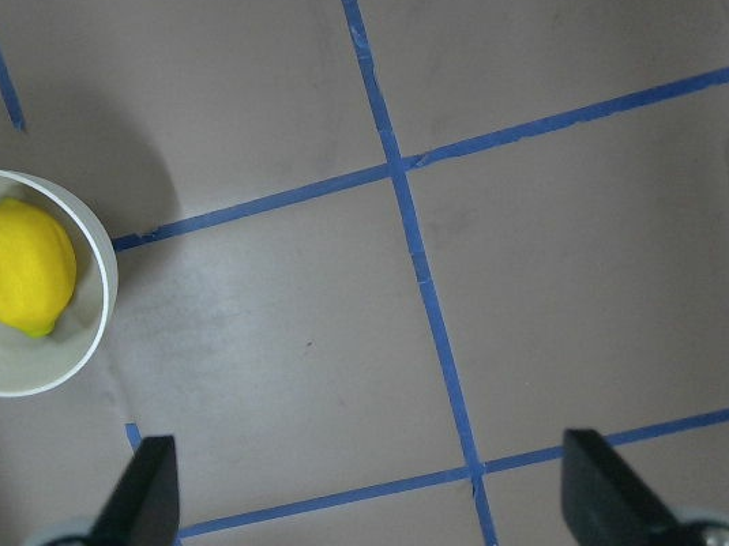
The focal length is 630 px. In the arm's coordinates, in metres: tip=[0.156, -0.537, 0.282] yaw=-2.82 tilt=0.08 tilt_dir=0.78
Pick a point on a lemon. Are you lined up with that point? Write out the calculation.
Lemon: pixel (21, 263)
Where the gripper would land: (366, 240)
Error right in the image ≈ -0.220 m
Error up in the image ≈ -0.002 m
Image right, in the arm's axes = (cos(yaw), sin(yaw)) = (cos(-2.82), sin(-2.82)) = (-0.949, -0.316)
Image up, in the arm's axes = (-sin(yaw), cos(yaw)) = (0.316, -0.949)
Move = error right × image right + error up × image up = -0.220 × (-0.949, -0.316) + (-0.002) × (0.316, -0.949) = (0.208, 0.071) m
Goal = tip + move = (0.156, -0.537) + (0.208, 0.071) = (0.364, -0.466) m
Distance to move = √(0.208² + 0.071²) = 0.220 m
Lined up (within 0.02 m)? 0.220 ≥ 0.02, so no
